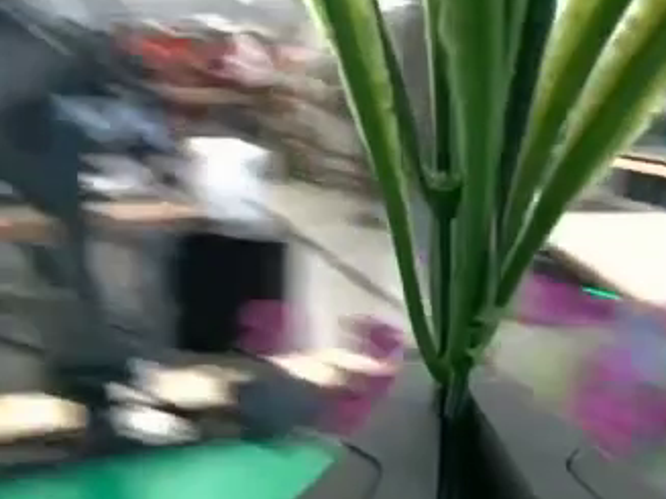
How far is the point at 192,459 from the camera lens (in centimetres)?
72.8

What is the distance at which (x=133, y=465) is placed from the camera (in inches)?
28.33

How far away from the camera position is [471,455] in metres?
0.083

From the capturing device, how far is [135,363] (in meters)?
0.690

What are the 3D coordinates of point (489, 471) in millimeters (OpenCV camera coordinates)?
(18, 26, 74)

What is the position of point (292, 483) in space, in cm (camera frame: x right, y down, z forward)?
(-4.2, 24.6, 68.4)

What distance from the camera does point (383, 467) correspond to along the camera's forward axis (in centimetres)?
6.7

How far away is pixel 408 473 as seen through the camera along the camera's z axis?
2.60 inches

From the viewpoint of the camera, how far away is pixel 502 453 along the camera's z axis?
0.071 metres

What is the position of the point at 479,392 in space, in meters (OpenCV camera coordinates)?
(0.020, 0.019, 0.088)

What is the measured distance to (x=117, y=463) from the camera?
720mm

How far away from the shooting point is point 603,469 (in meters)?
0.066
